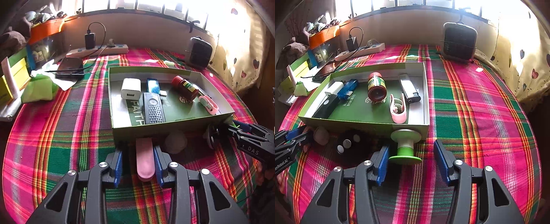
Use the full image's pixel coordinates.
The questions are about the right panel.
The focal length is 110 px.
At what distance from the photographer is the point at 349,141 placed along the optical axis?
0.102 meters

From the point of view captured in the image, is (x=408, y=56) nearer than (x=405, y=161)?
No

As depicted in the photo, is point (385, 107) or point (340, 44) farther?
point (340, 44)

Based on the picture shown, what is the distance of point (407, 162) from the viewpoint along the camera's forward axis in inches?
3.91

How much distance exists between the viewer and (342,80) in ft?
0.717

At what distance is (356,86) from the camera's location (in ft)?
0.678

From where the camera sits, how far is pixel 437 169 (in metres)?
0.108

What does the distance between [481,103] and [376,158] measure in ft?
0.651

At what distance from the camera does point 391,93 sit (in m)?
0.187

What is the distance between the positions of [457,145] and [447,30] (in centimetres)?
31.9

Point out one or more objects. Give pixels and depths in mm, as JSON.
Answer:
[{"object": "green spool", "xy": [405, 148], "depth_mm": 102}, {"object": "green box", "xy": [364, 128], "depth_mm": 113}, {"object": "lighter", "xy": [410, 90], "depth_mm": 174}]

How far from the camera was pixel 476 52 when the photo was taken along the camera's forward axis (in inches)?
13.80

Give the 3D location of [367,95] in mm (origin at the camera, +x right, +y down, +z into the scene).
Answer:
(-85, -38, 186)

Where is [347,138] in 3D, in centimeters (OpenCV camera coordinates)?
(-7.7, 2.8, 10.9)

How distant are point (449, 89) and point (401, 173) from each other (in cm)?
16.9

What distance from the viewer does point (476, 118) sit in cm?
15.1

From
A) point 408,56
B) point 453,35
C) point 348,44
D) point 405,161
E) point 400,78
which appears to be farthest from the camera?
point 348,44

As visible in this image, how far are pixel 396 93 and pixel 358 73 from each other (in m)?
0.114
